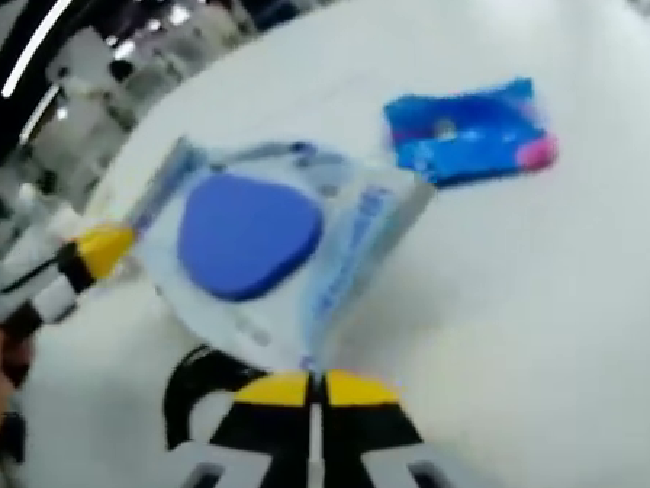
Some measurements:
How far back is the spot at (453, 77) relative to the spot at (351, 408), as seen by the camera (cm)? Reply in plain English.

Relative to the spot at (351, 408), the spot at (453, 77) is further back by 19.6 cm.

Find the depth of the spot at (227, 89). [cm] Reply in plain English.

The camera sees the spot at (227, 89) at a depth of 56.9 cm.

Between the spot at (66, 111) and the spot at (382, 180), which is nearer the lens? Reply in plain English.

Of the spot at (66, 111) and the spot at (382, 180), the one nearer the lens is the spot at (382, 180).

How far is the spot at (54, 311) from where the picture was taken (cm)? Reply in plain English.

From where the picture was taken, the spot at (54, 311) is about 14.1 cm away.

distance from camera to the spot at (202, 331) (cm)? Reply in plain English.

The camera sees the spot at (202, 331) at a depth of 15.6 cm.

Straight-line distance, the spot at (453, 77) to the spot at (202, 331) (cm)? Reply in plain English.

A string stretched from the spot at (453, 77) to the spot at (202, 331) would measure 33.3 cm.

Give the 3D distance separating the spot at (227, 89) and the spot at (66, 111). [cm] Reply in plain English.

The estimated distance from the spot at (66, 111) to the spot at (227, 89) is 304.5 cm.

